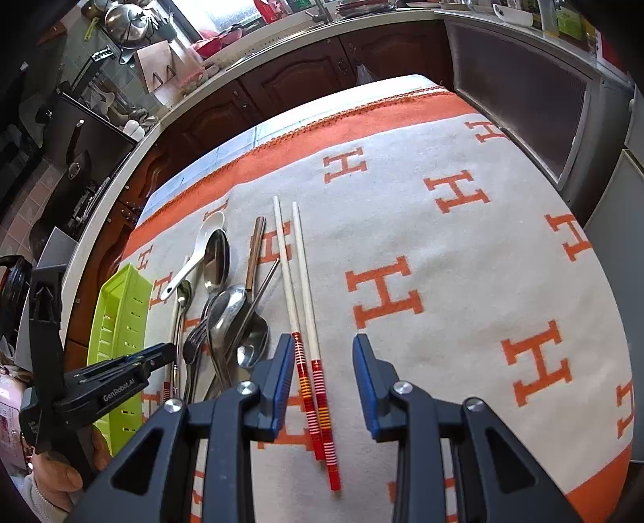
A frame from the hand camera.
Point to a cloth-covered table.
Answer:
[463, 250]
Locate a pale countertop with one point.
Answer:
[226, 77]
Can you tell how much farther the camera is from the point at [186, 225] than from the point at [323, 373] in mm? No need to be exact. Don't use digits.
Answer:
One hundred fifty-six millimetres
